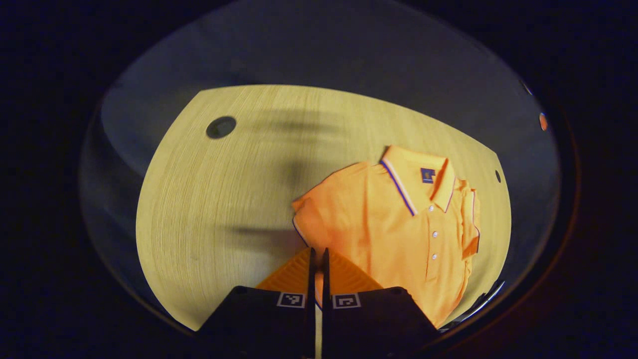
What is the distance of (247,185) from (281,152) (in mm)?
70

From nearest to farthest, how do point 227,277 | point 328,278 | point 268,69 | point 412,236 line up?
point 328,278 → point 227,277 → point 412,236 → point 268,69

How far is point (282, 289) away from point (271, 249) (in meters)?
0.106

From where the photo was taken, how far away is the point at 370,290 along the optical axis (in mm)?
64

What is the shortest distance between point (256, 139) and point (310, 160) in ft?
0.301

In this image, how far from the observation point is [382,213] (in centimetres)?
19.5

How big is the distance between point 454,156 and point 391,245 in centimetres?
29.7

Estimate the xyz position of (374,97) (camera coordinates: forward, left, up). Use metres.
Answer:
(0.298, -0.124, 0.222)

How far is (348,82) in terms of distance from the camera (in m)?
0.261

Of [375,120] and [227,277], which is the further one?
[375,120]

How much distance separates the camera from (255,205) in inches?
7.35

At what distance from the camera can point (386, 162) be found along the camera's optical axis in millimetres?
223

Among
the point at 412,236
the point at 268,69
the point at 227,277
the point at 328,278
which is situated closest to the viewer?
the point at 328,278

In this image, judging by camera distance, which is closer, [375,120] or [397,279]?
[397,279]

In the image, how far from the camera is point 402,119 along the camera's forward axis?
28.2 cm

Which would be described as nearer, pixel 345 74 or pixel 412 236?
pixel 412 236

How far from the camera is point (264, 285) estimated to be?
7.4cm

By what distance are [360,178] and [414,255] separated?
15.6cm

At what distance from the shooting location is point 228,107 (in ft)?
0.778

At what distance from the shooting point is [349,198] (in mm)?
199

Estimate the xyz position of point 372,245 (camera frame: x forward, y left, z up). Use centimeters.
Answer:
(17.9, -6.6, -8.9)

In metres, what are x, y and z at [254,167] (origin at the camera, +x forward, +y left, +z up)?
(0.204, 0.089, 0.025)

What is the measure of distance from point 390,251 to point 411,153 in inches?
7.17
